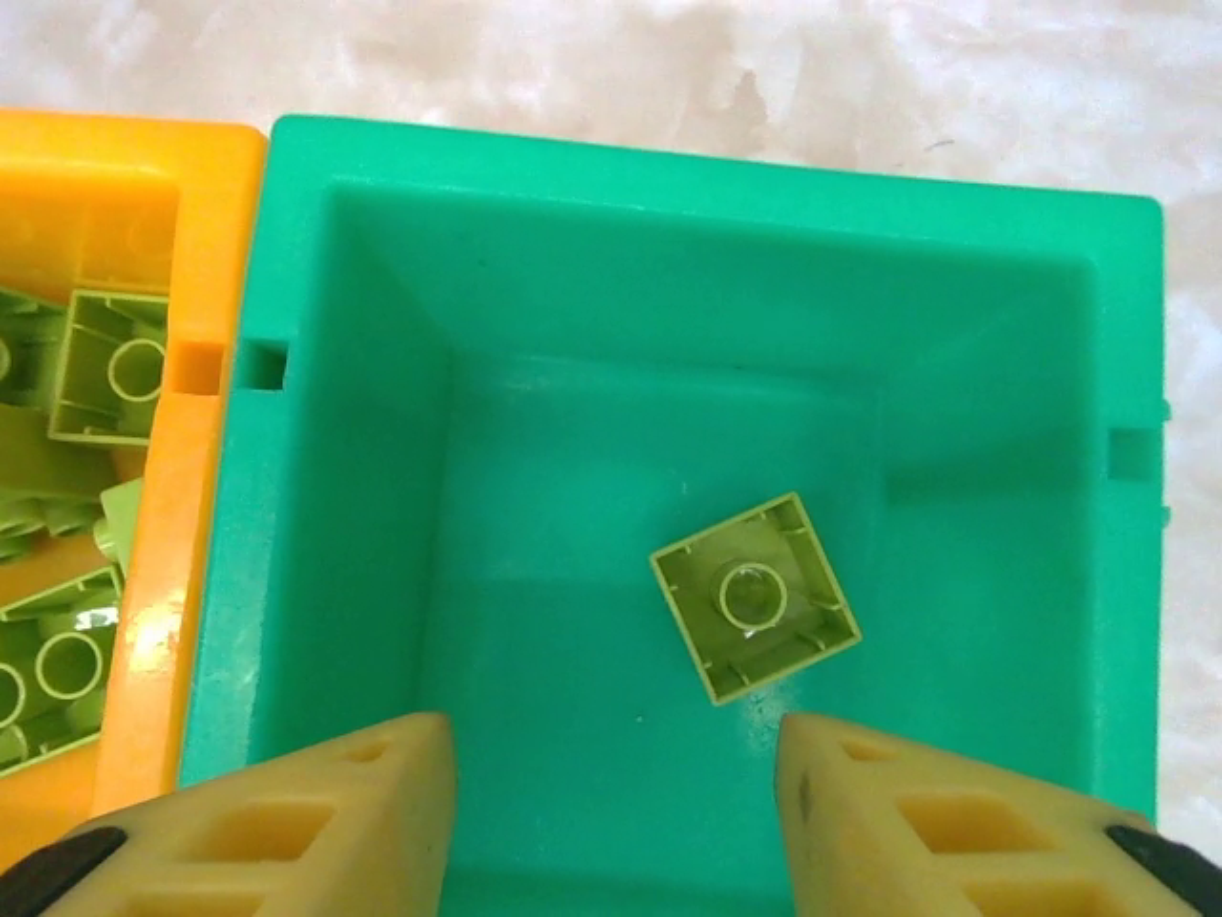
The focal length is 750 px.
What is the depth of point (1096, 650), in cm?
9.7
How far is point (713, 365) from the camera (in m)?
0.169
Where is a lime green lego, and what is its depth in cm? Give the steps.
Pixel: (753, 593)
Opposite edges: (722, 524), (788, 672)
Span in pixels = sqrt((788 - 722)**2 + (672 - 524)**2) = 162 px
Real span ~ 3.2 cm
Depth = focal length * real span / span in pixels = 750 * 3.2 / 162 = 14.8 cm
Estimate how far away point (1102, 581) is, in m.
0.097
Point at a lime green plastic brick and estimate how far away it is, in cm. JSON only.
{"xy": [31, 323], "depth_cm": 16.7}
